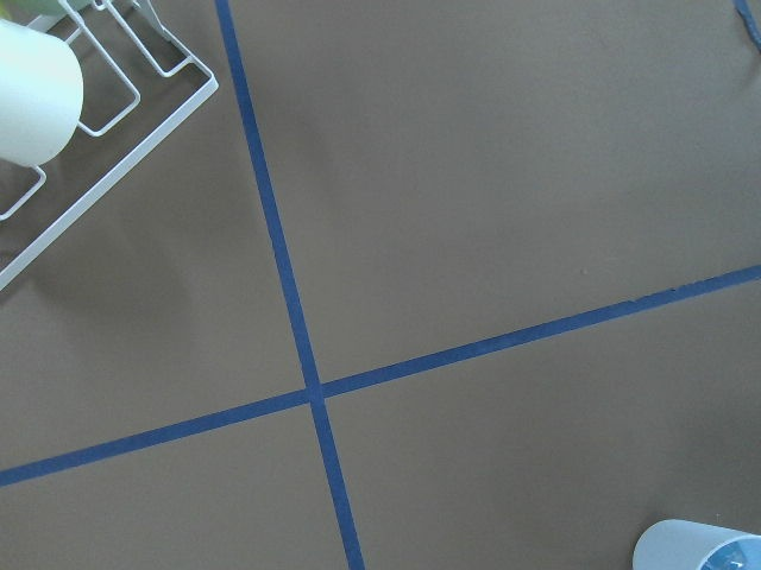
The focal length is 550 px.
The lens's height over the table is 38.4 cm.
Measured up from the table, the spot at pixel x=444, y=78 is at 0.0 cm.
